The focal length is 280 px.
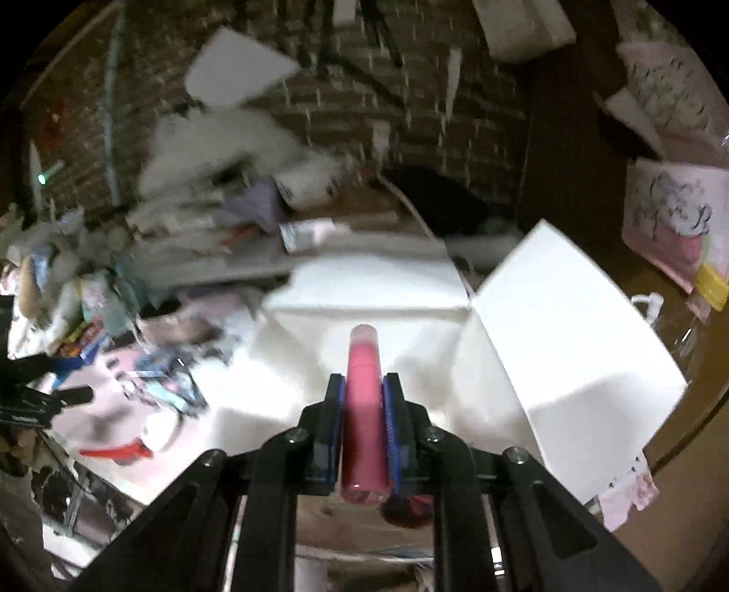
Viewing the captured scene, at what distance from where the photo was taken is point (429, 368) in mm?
222

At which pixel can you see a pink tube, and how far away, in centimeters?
[363,391], 11.2 centimeters

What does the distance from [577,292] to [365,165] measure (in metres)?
0.579

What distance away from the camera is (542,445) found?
91 mm

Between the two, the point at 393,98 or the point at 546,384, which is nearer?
the point at 546,384

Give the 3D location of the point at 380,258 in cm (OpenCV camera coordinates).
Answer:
(1.4, -4.4, 24.6)

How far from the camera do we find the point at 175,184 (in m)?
0.383

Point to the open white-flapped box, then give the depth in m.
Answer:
(546,328), 0.113 m

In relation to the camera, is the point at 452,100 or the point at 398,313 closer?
the point at 398,313

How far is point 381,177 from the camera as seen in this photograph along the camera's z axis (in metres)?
0.453

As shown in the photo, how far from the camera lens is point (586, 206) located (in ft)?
1.070

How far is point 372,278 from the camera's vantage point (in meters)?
0.209

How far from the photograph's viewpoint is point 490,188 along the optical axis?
1.979ft

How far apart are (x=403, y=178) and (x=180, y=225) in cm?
38.2

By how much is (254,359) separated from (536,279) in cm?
18.0

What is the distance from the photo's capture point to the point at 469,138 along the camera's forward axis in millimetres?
538

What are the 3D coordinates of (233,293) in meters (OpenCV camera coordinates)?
(-0.206, -0.023, 0.408)

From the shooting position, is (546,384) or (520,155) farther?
(520,155)

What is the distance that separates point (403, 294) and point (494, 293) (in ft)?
0.202
